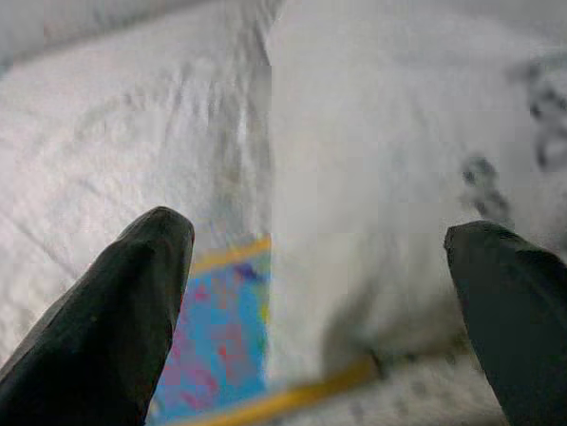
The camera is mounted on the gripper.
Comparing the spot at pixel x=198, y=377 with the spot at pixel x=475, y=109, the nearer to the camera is the spot at pixel x=475, y=109.
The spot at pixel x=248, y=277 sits 14.0 in from the camera.
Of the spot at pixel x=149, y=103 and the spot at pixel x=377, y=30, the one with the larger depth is the spot at pixel x=149, y=103.
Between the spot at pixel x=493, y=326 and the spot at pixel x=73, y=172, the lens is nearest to the spot at pixel x=493, y=326.
